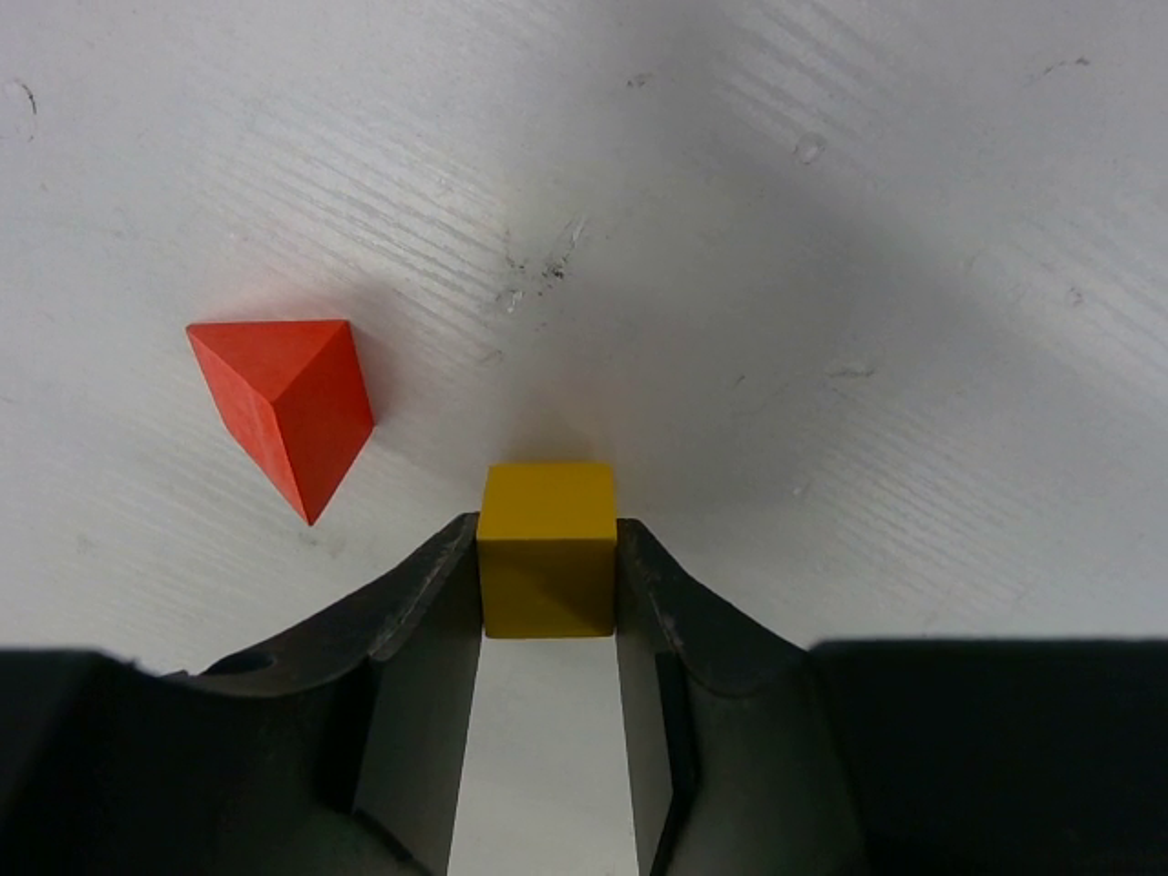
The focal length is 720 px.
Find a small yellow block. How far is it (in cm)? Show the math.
Pixel: (550, 511)
Endpoints: (546, 464), (546, 637)
Size in pixels = 637 - 464 = 173 px
Actual size: about 3.5 cm
Distance from the camera = focal length * actual size / size in pixels = 720 * 3.5 / 173 = 14.6 cm
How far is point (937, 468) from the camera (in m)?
0.145
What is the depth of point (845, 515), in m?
0.153
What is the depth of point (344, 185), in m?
0.125
